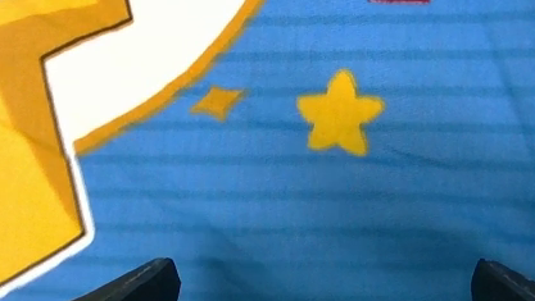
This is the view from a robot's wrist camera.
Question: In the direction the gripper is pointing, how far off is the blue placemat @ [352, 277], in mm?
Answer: 11 mm

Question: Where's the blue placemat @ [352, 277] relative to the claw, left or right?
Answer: right

